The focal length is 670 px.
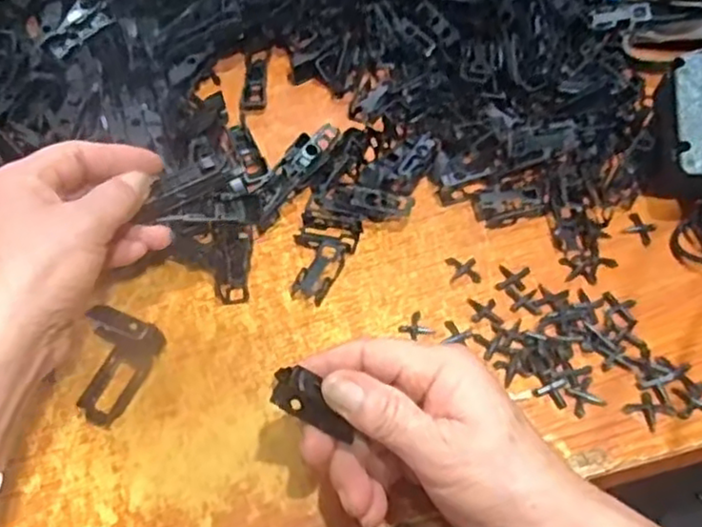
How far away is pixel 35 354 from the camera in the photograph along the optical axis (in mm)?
286

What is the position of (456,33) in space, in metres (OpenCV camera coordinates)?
(0.077, -0.170, 0.509)

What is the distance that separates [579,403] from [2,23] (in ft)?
1.807

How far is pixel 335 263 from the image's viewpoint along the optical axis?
422 mm

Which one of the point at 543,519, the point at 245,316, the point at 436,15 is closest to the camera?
the point at 543,519

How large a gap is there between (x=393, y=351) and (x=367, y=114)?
246 mm

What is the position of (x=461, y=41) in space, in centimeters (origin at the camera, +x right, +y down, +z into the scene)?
(8.0, -16.3, 50.6)

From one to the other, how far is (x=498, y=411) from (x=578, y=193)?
0.200 metres

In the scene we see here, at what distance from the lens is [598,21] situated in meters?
0.514

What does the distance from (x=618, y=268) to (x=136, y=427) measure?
296 millimetres

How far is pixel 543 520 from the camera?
27.8 cm

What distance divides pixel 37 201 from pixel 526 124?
319 millimetres

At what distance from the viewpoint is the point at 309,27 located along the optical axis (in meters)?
0.549

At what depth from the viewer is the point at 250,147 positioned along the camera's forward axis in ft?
1.571

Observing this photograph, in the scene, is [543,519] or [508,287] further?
[508,287]

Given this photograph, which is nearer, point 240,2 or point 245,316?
point 245,316

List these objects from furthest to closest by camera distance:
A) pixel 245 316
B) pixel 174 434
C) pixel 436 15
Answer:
pixel 436 15 → pixel 245 316 → pixel 174 434

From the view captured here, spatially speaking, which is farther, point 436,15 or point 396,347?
point 436,15

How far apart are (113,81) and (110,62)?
0.92 inches

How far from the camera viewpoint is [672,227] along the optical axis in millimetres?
431

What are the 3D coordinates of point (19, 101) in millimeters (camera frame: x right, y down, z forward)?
(-258, -126, 505)

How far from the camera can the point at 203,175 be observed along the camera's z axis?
36.8cm

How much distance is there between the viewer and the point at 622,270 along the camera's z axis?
41.6cm
